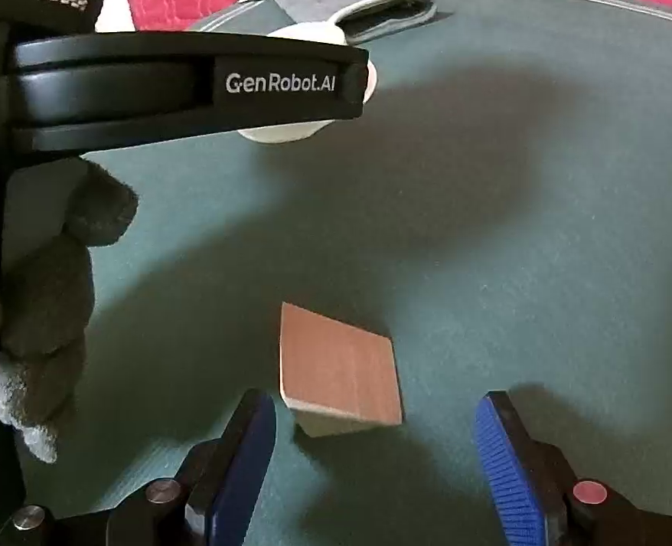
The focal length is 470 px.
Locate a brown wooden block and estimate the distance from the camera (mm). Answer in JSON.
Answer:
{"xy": [337, 364], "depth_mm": 126}

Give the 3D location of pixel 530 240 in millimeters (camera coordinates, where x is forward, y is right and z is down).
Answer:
(157, 69, -12)

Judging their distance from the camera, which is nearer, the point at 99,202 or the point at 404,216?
the point at 99,202

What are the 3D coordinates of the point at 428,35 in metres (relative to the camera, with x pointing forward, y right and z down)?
(0.296, 0.062, -0.166)

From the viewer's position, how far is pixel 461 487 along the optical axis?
109 millimetres

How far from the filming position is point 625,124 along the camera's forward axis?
19.3 cm

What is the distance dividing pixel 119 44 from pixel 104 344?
0.435 ft

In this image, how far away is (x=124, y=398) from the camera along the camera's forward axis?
0.485ft

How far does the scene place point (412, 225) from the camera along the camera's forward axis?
174 mm

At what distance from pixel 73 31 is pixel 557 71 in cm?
25.6

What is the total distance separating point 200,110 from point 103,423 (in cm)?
11.7

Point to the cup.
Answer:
(288,134)

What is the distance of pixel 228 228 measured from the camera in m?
0.195

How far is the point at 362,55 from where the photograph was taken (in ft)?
0.353

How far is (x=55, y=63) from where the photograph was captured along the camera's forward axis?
5.9cm

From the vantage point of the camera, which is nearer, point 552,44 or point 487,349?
point 487,349

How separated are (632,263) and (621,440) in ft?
0.219

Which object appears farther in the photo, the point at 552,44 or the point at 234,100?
the point at 552,44

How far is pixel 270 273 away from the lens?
0.566 ft
